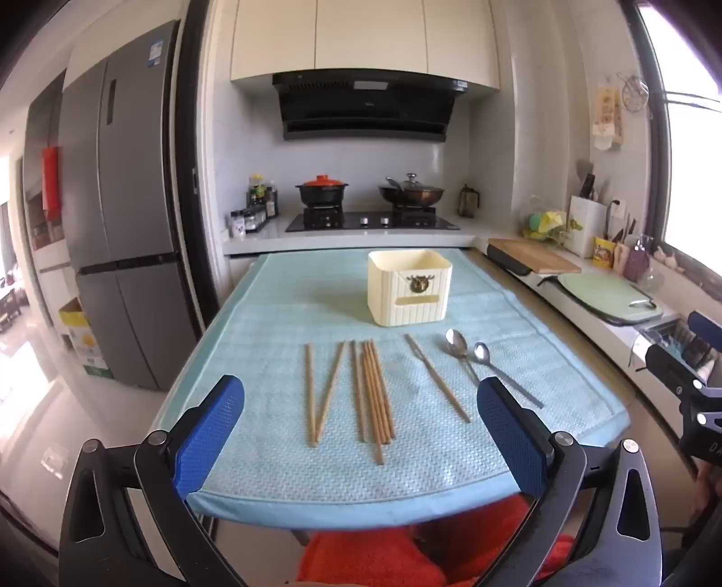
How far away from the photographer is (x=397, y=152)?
141.6cm

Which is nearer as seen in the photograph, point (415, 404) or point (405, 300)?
point (415, 404)

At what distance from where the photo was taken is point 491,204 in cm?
126.8

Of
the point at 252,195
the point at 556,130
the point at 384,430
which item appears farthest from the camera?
the point at 252,195

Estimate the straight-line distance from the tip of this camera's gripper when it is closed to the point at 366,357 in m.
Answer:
0.36

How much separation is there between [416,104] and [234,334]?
1333 millimetres

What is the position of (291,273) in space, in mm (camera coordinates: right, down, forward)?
(-209, -79, 846)

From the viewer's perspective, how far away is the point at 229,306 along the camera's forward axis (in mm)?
655

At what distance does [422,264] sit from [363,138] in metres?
1.09

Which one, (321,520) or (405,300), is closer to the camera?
(321,520)

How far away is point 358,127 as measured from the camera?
1260 mm

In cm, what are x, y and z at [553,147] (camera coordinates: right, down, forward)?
(89.4, -69.3, 90.3)

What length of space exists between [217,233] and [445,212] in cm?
124.4

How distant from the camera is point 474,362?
0.47m

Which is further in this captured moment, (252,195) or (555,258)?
(252,195)

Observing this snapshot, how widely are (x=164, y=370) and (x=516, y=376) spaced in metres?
1.52

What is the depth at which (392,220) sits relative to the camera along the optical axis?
1.28m

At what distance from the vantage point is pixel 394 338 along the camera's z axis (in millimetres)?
542

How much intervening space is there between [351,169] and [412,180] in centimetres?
39.1

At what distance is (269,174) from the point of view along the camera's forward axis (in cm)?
140.5

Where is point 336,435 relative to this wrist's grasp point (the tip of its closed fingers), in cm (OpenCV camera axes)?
(-2.9, 14.6, 20.6)

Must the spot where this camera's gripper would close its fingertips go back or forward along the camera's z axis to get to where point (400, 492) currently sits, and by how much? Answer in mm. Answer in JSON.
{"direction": "forward", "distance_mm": 131}

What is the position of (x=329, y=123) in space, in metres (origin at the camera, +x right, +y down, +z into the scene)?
(-0.149, -0.901, 1.223)

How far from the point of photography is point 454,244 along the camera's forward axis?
1.07 metres

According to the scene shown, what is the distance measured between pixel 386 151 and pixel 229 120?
86.1cm

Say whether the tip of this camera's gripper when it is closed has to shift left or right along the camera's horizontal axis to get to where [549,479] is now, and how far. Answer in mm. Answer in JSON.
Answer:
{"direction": "right", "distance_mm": 54}

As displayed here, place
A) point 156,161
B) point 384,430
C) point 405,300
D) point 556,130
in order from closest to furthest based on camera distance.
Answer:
point 384,430, point 405,300, point 156,161, point 556,130
